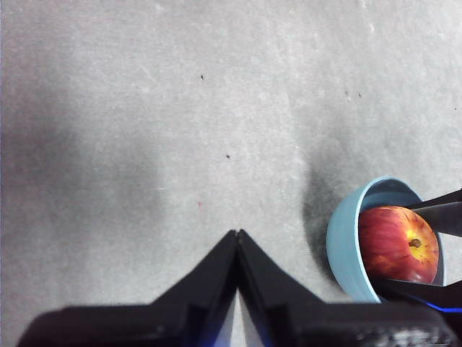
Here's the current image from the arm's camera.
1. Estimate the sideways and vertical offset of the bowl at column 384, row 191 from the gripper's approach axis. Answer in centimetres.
right by 13.6 centimetres / down by 5.1 centimetres
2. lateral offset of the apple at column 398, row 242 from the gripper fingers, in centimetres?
right by 12.5 centimetres
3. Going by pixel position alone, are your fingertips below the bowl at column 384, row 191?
yes
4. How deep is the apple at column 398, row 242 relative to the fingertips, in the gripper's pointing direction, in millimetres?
116 millimetres
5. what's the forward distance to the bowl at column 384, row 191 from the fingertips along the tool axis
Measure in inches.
6.9 inches
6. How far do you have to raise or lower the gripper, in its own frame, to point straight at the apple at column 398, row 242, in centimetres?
down by 6.9 centimetres
